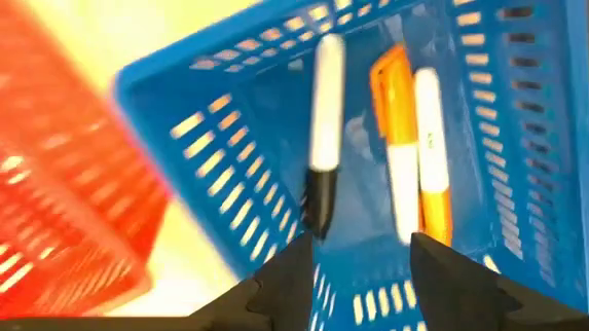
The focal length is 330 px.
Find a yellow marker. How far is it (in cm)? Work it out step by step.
Pixel: (435, 180)
Edges: (419, 158), (446, 156)
Size in pixels = √((446 - 419)² + (158 - 156)²) = 27 px
Real size ≈ 1.2 cm
Depth = focal length · real size / size in pixels = 330 · 1.2 / 27 = 14.7 cm
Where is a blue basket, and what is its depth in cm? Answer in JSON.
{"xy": [213, 96], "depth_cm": 12.1}
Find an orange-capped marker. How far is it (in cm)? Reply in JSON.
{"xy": [392, 77], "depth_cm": 12.5}
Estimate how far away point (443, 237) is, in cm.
15.5
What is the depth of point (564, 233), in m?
0.115
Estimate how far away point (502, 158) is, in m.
0.133
